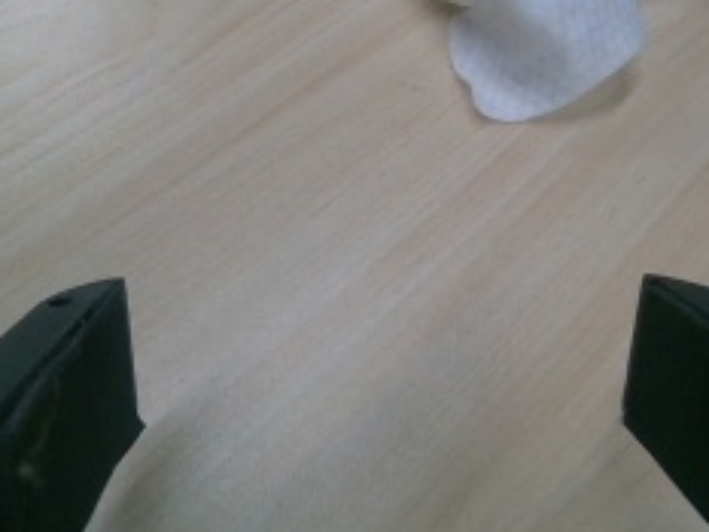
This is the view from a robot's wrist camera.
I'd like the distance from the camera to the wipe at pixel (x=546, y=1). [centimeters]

16.6

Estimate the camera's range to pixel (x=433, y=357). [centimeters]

13.4

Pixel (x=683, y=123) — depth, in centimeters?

18.2

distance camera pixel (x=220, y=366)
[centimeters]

12.6

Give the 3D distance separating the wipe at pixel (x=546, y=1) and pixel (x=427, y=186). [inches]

2.2

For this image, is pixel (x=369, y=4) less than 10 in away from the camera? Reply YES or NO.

YES

